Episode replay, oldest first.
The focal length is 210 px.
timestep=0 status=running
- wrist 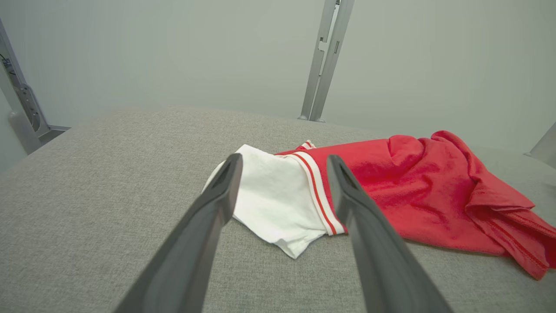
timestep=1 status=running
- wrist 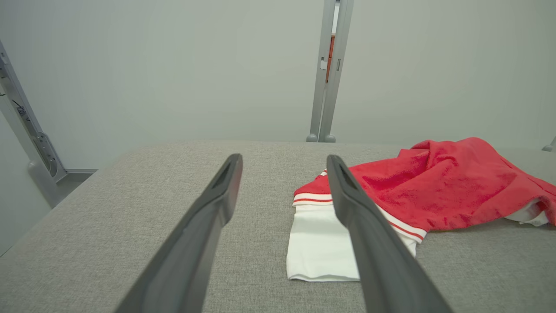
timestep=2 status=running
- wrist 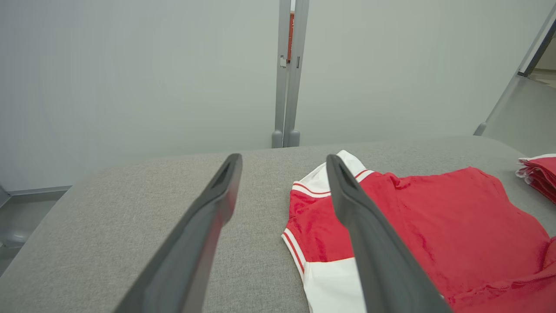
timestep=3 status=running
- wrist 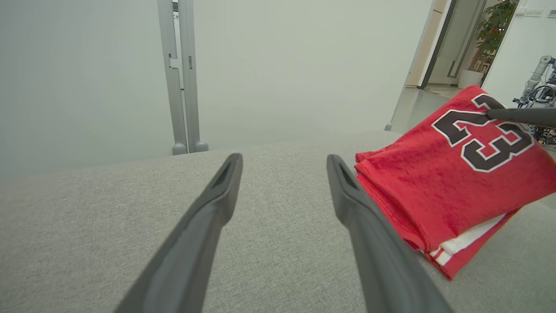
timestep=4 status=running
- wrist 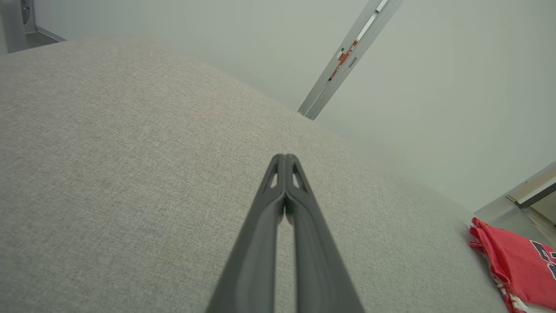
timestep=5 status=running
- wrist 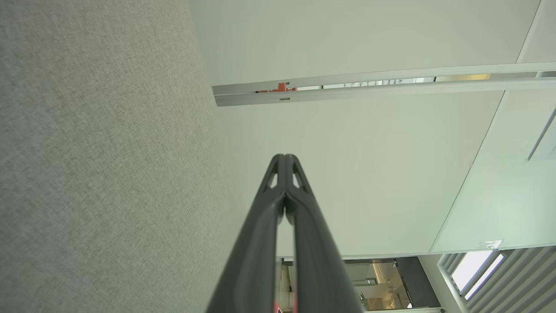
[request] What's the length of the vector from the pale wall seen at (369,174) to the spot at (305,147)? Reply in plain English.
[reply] That's roughly 0.301 metres.
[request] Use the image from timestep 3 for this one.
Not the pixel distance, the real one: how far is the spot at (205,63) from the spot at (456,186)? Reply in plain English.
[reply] ~0.630 metres
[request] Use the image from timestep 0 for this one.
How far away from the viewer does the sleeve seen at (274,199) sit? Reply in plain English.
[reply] The camera is 0.234 metres from the sleeve seen at (274,199).
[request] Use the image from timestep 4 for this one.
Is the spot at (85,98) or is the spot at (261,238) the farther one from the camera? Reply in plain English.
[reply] The spot at (85,98) is more distant.
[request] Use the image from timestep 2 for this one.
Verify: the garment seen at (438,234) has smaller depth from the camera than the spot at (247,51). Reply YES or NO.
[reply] YES
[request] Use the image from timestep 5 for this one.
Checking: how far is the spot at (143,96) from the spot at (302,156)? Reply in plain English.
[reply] ~0.690 metres
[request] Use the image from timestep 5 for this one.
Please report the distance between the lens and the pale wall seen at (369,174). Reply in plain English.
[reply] I'd say 0.885 metres.
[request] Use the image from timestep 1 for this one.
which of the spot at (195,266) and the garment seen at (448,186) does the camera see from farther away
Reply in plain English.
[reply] The garment seen at (448,186) is more distant.
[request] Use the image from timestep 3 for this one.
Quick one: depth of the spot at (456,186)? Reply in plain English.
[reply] The camera is 0.255 metres from the spot at (456,186).
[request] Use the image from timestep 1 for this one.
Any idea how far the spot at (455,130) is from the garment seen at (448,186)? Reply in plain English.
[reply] Somewhere around 0.701 metres.
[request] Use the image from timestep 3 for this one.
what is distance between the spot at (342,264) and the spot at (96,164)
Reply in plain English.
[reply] They're about 0.705 metres apart.
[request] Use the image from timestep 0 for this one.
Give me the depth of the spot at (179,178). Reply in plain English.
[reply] The camera is 0.259 metres from the spot at (179,178).
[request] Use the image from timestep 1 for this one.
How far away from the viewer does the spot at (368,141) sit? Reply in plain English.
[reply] Its depth is about 0.802 metres.
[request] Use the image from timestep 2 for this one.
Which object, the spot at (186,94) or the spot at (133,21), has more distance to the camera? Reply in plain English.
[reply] Probably the spot at (186,94).
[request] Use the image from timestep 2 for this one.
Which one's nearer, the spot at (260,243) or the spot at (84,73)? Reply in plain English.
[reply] The spot at (260,243) is closer.
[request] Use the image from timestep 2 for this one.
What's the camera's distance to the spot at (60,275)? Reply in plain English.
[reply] It's 0.246 metres away.
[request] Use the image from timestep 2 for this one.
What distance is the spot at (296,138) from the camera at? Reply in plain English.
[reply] It's 0.835 metres away.
